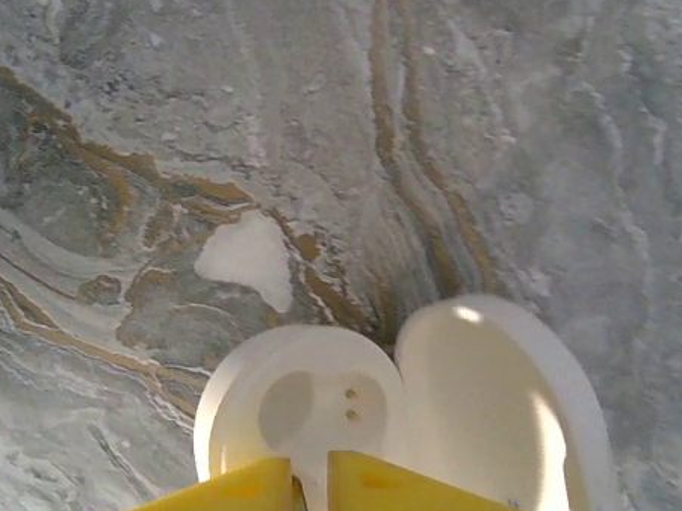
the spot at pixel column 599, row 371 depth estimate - 12 centimetres
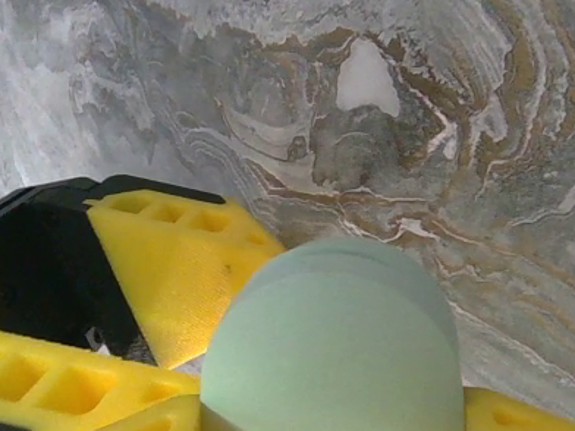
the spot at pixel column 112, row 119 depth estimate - 27 centimetres
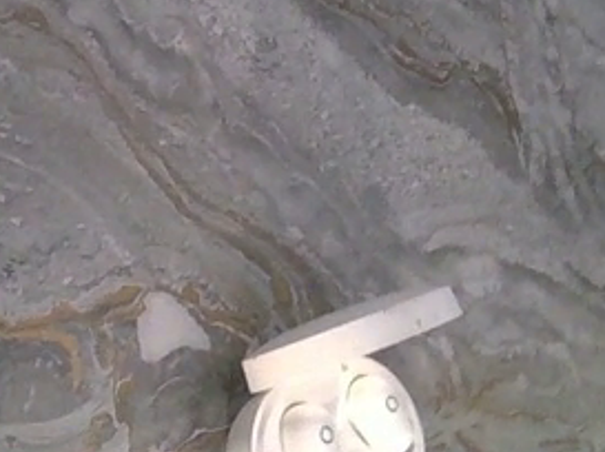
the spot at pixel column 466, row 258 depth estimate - 31 centimetres
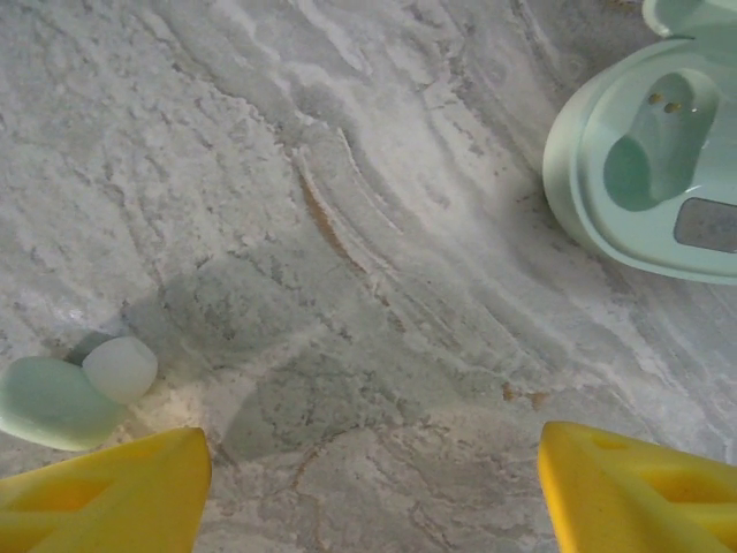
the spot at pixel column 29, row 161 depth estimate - 8 centimetres
